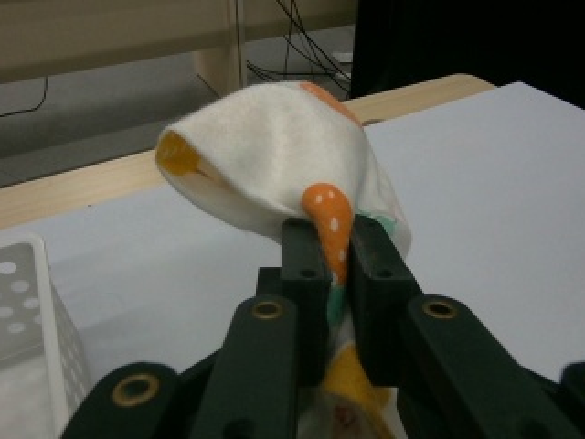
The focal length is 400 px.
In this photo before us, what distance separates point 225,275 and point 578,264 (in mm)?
287

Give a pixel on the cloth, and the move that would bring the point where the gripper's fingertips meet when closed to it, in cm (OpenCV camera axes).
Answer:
(278, 160), offset (-1.5, -2.3, -0.1)

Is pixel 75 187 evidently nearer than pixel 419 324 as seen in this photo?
No

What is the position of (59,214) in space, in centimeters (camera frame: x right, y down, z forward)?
(-20.7, -0.4, 35.1)

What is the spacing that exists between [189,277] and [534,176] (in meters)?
0.360

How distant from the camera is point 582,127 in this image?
489 mm

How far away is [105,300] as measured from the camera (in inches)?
11.15

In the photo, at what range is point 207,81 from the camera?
6.727ft

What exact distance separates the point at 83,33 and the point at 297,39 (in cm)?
106.6

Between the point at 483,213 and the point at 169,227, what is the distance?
0.934ft

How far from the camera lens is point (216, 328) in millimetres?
269

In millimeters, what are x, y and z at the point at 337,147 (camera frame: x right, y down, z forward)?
(13, -21, 117)

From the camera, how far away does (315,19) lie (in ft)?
5.357

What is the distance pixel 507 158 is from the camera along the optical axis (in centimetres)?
43.3

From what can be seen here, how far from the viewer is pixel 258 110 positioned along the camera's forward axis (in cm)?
11.5

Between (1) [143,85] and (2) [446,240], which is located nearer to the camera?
(2) [446,240]

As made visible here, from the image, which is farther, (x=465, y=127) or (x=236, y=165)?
(x=465, y=127)

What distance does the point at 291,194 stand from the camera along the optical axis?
4.17 inches
